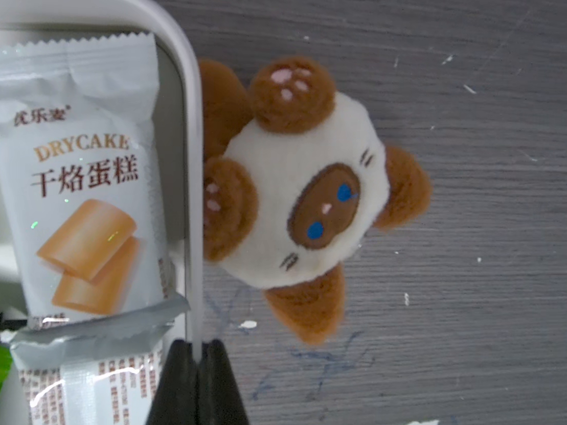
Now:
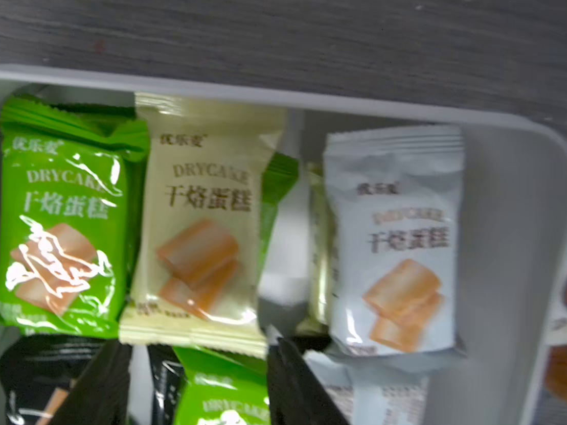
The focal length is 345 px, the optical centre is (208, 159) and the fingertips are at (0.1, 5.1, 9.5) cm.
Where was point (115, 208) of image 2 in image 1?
out of view
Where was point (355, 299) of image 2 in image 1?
[30, 257]
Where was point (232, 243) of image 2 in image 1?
out of view
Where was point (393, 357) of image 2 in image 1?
[95, 323]
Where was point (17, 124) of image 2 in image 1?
out of view
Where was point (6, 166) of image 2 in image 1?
out of view
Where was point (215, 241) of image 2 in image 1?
out of view
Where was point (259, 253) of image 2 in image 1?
out of view
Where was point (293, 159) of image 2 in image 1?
out of view
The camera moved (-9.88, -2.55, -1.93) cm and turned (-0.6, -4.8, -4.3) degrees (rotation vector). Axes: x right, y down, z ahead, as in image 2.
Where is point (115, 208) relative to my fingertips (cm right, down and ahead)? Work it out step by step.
Same point in image 1: out of view, so can't triangulate
Depth ~ 11.7 cm
Right of the camera ~ -3.1 cm
Down from the camera ~ 1.5 cm
From the fingertips = (right, down, depth) - fingertips = (-3.1, 1.5, 11.7) - (0.1, 5.1, 9.5) = (-3.2, -3.6, 2.2) cm
Would closing now pinch that exact spot? no
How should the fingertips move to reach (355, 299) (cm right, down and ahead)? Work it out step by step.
Same point in image 1: (30, 257)
Lens distortion: small
Without the rotation = (30, 257) rotated by (0.6, 4.8, 4.3) degrees = (59, 237)
Parallax in x = 59 - 355 = -296 px
Pixels from centre = 59 - 208 = -149 px
Depth = (focal length * move right - pixels from centre * move ahead) / parallax = (345 * (-9.88) - (-149) * (-1.93)) / (-296) = (-3408.6 - 287.57) / (-296) = -3696.17 / (-296) = 12.5 cm
Right of the camera ~ 5.3 cm
Down from the camera ~ 4.7 cm
From the fingertips = (right, down, depth) - fingertips = (5.3, 4.7, 12.5) - (0.1, 5.1, 9.5) = (5.2, -0.4, 3.0) cm
Would closing now pinch that exact spot? no
